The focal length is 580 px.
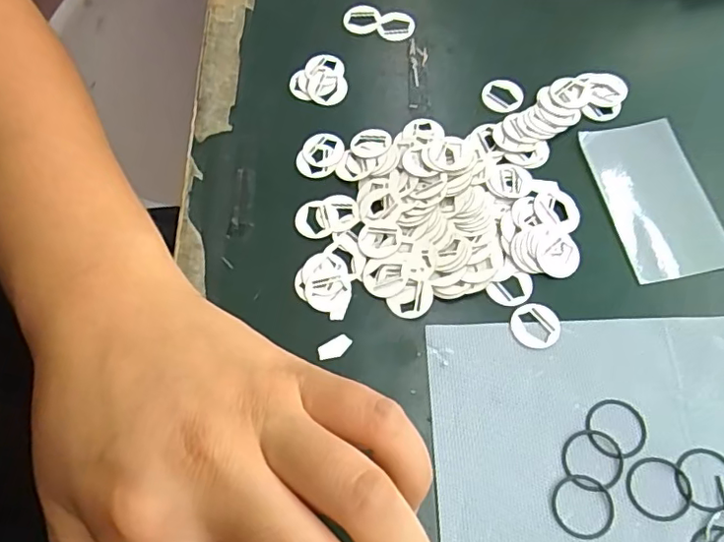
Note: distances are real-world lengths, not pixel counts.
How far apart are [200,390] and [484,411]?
107mm

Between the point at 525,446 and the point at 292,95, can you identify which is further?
the point at 292,95

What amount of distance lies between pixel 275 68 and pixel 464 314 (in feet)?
0.48

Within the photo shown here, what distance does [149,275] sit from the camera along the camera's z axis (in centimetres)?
19.0

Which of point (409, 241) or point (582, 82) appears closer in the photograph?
point (409, 241)

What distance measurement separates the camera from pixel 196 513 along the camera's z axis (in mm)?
138

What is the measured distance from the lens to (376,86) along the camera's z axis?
0.898 feet

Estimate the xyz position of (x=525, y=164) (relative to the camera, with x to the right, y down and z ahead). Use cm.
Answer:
(7.0, -4.6, 25.5)

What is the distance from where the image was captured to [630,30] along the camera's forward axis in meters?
0.34

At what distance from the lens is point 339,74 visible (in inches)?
10.80

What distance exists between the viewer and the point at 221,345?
0.566 ft

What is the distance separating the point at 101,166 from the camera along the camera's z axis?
217 mm

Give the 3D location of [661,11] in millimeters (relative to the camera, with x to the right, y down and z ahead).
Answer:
(159, -138, 323)

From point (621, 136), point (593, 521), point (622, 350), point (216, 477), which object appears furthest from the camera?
point (621, 136)

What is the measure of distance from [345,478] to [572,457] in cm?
10.4

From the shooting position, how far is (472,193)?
0.796ft

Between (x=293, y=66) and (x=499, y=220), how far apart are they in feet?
0.40

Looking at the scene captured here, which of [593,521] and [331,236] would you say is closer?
[593,521]

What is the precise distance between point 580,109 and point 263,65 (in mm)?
147

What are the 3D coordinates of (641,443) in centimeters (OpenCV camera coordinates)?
(9.8, 6.1, 20.6)

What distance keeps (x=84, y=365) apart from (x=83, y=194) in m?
0.07

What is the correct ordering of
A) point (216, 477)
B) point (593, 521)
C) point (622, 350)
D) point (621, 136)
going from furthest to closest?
point (621, 136)
point (622, 350)
point (593, 521)
point (216, 477)

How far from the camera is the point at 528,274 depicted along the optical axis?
0.764 feet
